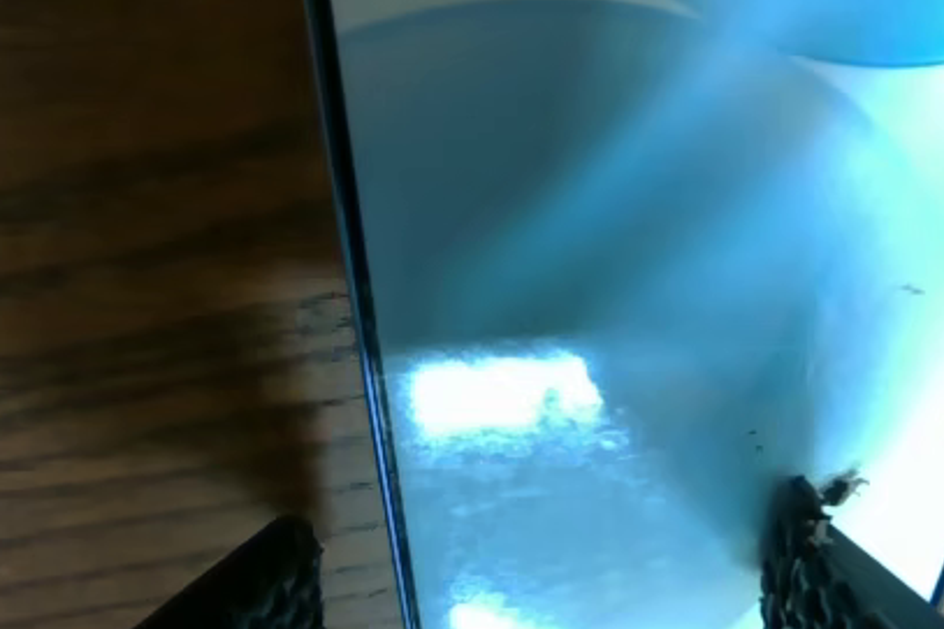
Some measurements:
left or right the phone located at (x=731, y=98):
Right.
